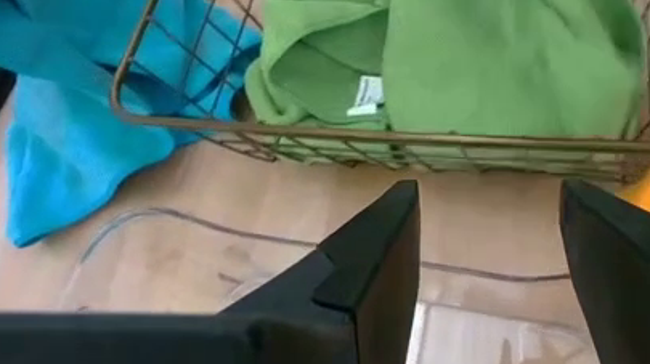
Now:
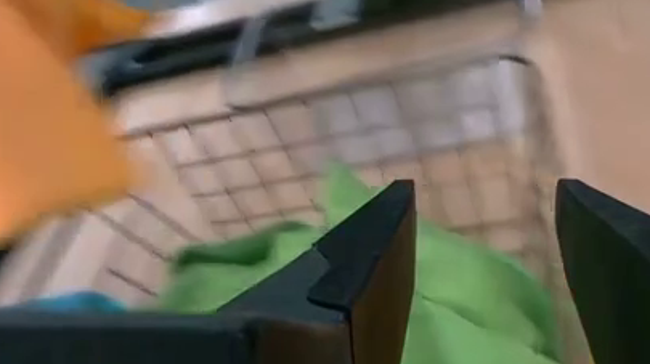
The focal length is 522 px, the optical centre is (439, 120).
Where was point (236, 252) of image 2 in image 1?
out of view
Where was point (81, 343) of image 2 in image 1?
on the gripper
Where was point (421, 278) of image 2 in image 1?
out of view
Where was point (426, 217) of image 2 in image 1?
out of view
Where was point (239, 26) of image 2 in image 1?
out of view
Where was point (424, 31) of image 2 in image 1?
out of view
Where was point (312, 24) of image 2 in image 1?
out of view
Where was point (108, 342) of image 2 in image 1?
on the gripper
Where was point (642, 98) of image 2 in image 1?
out of view
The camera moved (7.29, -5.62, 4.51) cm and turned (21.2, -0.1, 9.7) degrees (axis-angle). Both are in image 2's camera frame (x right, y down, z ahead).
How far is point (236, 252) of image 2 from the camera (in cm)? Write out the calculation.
Same point in image 1: out of view, so can't triangulate
Depth by eye ≈ 34.1 cm
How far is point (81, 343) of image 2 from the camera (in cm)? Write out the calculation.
Same point in image 1: it moves with the camera, so can't triangulate
Depth by eye ≈ 3.5 cm
